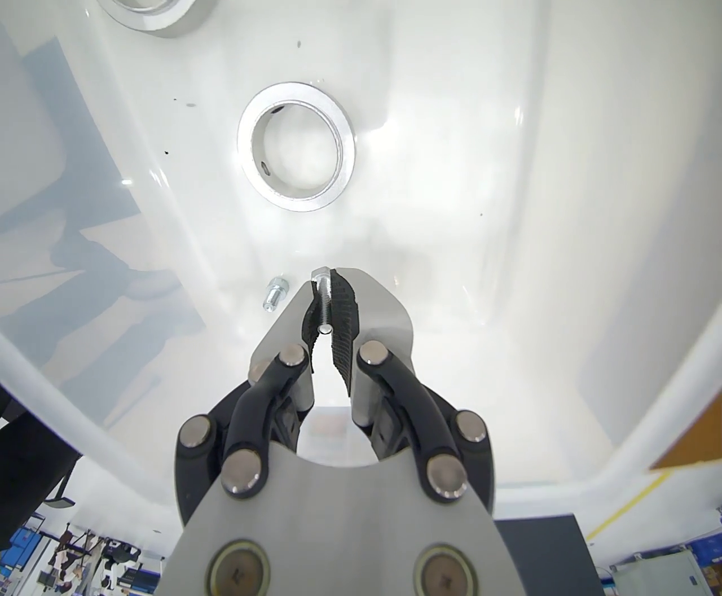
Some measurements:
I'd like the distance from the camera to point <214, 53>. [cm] approx. 10.4 cm
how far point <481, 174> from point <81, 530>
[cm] approx. 535.2 cm
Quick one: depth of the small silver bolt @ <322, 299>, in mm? approx. 125 mm
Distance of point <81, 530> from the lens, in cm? approx. 295.5 cm
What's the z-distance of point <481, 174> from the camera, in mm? approx. 122 mm
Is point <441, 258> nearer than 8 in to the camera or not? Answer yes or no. yes
